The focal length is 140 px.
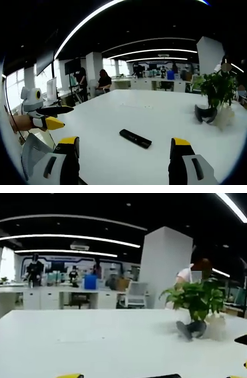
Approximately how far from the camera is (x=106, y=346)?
0.49m

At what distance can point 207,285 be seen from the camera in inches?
27.23

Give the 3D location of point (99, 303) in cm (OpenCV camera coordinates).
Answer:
(-46.7, 33.8, 268.0)

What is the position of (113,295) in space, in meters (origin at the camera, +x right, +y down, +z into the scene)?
(-0.196, 0.185, 2.753)

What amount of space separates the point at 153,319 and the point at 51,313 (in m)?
0.72

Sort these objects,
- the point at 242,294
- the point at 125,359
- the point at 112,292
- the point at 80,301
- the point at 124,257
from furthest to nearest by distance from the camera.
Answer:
the point at 124,257, the point at 80,301, the point at 112,292, the point at 242,294, the point at 125,359

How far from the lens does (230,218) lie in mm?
1909

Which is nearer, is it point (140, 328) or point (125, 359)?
point (125, 359)

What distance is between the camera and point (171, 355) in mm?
432

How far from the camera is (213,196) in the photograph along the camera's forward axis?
1581 mm

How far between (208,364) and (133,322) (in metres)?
0.53

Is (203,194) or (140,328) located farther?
(203,194)

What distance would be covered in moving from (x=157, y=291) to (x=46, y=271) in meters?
3.85

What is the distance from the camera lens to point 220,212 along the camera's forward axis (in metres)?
1.90

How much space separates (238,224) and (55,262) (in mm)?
5433

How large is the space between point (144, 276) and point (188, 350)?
118.72 inches

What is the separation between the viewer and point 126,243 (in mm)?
4612

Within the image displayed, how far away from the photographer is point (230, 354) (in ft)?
1.30

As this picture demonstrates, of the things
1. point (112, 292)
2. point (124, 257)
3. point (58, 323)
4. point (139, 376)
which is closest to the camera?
point (139, 376)

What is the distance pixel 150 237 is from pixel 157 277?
3.912 ft

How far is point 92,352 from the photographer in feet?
1.42

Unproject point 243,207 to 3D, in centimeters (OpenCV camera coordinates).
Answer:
(180.2, -143.5, 141.3)

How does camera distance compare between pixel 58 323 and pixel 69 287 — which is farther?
pixel 69 287
